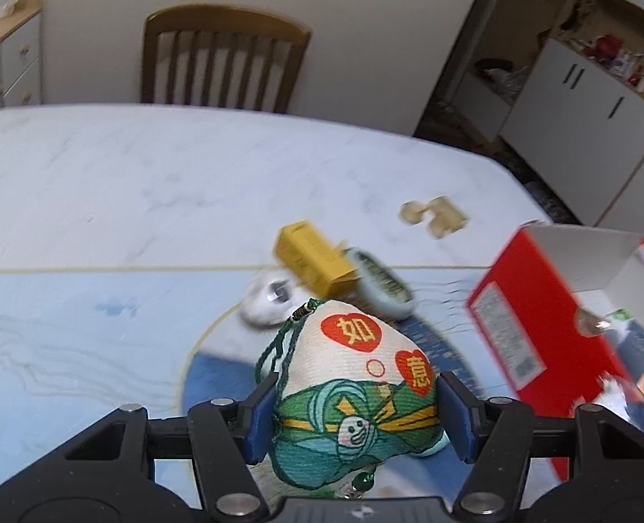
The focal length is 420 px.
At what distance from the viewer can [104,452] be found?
0.078 metres

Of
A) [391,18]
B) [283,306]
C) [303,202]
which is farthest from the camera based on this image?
[391,18]

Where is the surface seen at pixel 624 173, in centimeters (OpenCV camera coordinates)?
(154.8, -48.3, 171.4)

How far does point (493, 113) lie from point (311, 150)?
2.586 m

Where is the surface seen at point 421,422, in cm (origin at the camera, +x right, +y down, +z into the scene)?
(3.2, 5.3, 12.6)

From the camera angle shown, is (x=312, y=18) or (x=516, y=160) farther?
(x=516, y=160)

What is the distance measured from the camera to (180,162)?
18.00 inches

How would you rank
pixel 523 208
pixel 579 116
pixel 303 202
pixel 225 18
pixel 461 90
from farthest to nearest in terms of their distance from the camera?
pixel 461 90 → pixel 579 116 → pixel 225 18 → pixel 523 208 → pixel 303 202

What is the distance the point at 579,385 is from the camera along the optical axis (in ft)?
0.902

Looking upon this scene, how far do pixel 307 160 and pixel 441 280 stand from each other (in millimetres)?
229

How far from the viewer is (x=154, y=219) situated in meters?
0.382

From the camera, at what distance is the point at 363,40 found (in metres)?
1.176

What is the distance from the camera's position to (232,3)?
990mm

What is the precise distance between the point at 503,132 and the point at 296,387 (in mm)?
2893

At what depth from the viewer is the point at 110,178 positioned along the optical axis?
16.03 inches

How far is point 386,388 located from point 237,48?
116.7 cm

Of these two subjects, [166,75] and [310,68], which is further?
[310,68]

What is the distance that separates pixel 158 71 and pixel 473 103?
2.499m

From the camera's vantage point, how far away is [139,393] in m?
0.262

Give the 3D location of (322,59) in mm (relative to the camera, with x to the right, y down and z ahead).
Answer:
(-10, -633, 1198)

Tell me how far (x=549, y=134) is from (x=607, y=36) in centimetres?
85.4

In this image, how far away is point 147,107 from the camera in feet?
1.729

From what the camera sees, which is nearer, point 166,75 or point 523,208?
point 523,208
